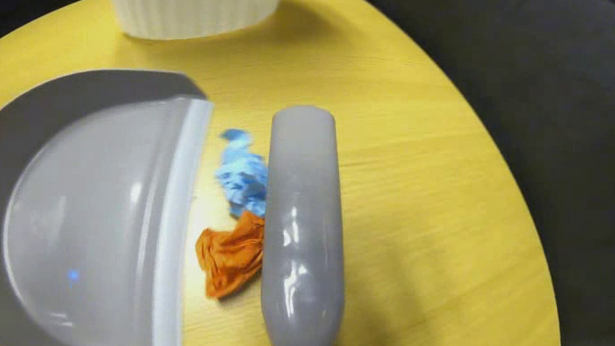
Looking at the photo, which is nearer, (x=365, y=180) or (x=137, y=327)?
(x=137, y=327)

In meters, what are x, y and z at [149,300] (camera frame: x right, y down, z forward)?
(-0.099, 0.085, 0.140)

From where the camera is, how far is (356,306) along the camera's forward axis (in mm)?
164

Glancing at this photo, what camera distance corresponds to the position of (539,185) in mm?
224

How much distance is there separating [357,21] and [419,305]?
1.317 feet

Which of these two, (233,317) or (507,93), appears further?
(507,93)

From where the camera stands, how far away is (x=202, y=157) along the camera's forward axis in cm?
19.8

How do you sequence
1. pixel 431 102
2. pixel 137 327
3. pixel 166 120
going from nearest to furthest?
pixel 137 327 < pixel 166 120 < pixel 431 102

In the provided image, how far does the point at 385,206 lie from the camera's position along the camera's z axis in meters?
0.207

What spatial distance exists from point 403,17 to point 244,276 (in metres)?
0.441

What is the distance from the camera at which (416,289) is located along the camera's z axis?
0.177m

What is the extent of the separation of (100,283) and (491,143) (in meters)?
0.396

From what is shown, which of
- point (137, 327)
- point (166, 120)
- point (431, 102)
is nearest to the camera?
point (137, 327)

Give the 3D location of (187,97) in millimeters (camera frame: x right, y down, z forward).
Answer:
(-101, -78, 224)

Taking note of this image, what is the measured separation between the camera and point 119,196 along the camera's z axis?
6.72 inches

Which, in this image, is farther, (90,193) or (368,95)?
(368,95)

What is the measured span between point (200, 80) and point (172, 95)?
32 mm

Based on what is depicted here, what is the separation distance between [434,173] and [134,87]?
26.9 cm

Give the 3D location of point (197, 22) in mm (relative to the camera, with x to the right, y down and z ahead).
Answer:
(-109, -184, 243)

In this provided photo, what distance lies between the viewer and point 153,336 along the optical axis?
129 mm

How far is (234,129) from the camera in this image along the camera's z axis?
201 millimetres

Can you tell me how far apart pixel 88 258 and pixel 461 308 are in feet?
0.921

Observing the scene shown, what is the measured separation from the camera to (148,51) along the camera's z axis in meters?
0.253
